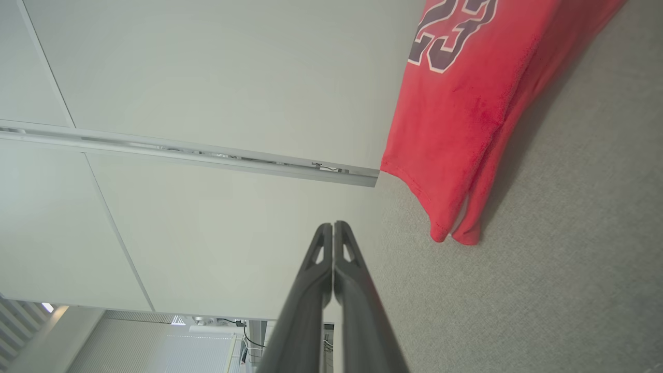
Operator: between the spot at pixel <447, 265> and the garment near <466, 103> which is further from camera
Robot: The spot at pixel <447, 265> is further away.
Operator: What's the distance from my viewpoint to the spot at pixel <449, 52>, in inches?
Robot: The depth is 9.2 in.
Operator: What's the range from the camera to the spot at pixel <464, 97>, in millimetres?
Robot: Roughly 211 mm from the viewpoint.
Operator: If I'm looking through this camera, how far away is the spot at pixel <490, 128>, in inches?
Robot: The depth is 7.8 in.
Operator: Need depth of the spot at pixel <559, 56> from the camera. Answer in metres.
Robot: 0.175 m.
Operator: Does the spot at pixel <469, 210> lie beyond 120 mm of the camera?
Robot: Yes.
